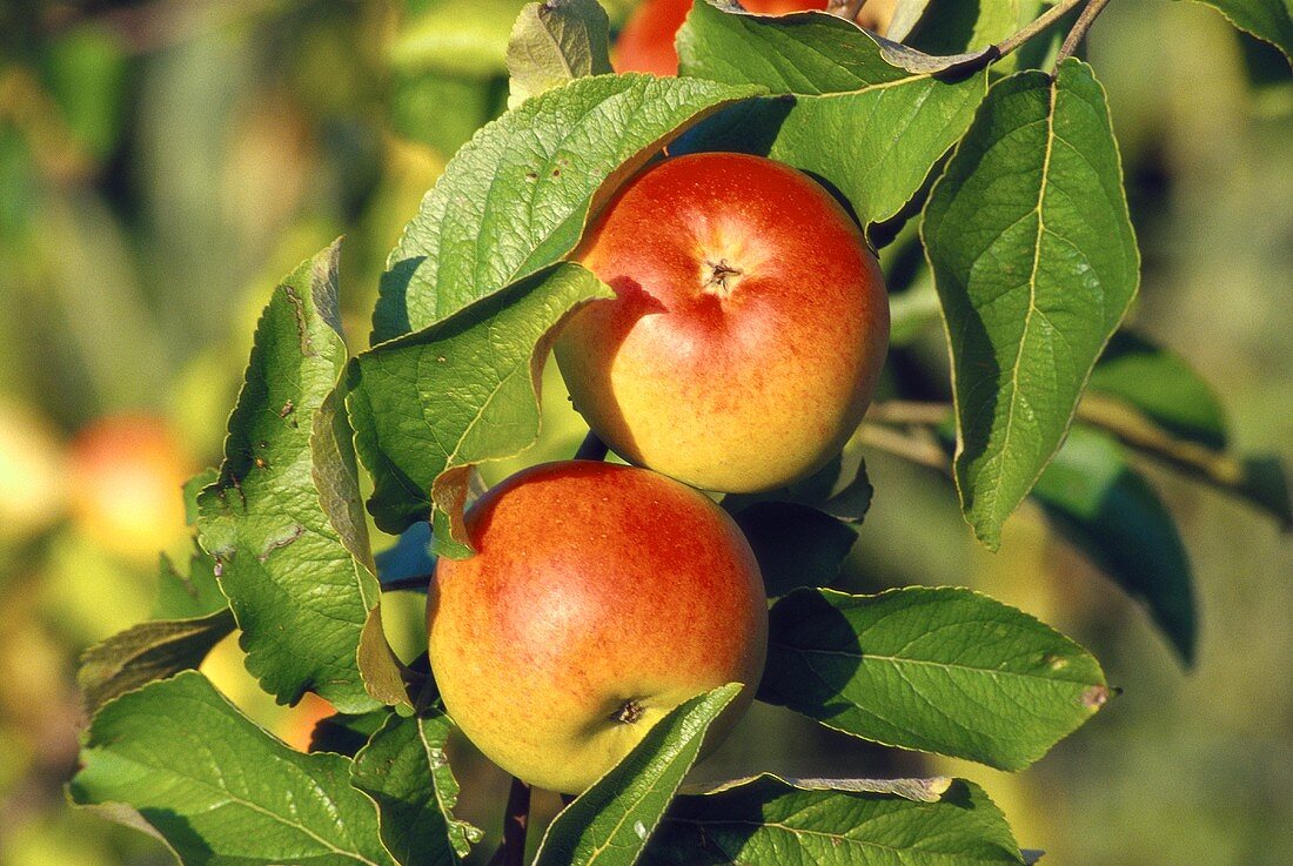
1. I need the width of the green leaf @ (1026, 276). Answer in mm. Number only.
41
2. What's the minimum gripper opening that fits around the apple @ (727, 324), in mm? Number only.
68
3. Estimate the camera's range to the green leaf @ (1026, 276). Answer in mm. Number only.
399
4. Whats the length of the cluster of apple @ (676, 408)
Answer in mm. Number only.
133
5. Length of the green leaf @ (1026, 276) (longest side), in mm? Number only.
96
